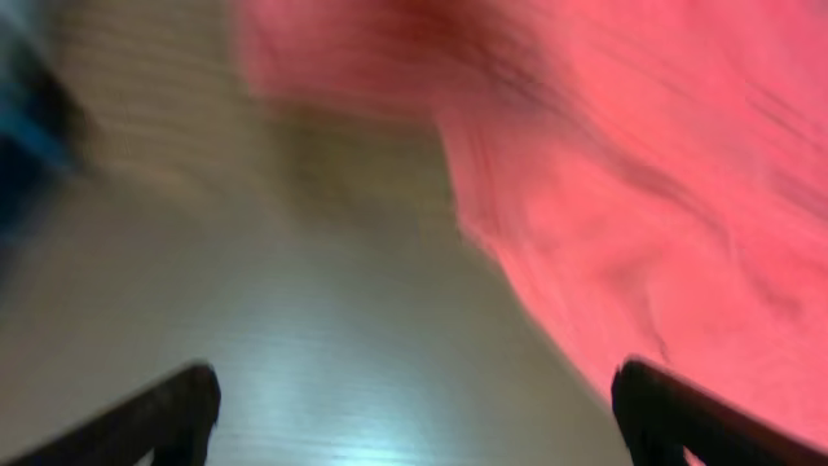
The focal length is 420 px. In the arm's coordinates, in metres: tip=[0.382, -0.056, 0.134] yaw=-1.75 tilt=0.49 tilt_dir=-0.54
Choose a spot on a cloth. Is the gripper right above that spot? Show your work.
Cloth: at (639, 179)
Going straight down, the gripper lands at: (367, 294)
Error right in the picture ≈ 0.167 m
Error up in the picture ≈ 0.071 m
Picture right, in the arm's axes = (cos(yaw), sin(yaw)) = (cos(-1.75), sin(-1.75)) = (-0.178, -0.984)
Picture up, in the arm's axes = (-sin(yaw), cos(yaw)) = (0.984, -0.178)
Move = error right × picture right + error up × picture up = 0.167 × (-0.178, -0.984) + 0.071 × (0.984, -0.178) = (0.040, -0.177) m
New position = tip + move = (0.382, -0.056) + (0.040, -0.177) = (0.422, -0.233) m
Length of the move = √(0.040² + (-0.177)²) = 0.181 m
Lined up (within 0.02 m)? 0.181 ≥ 0.02, so no
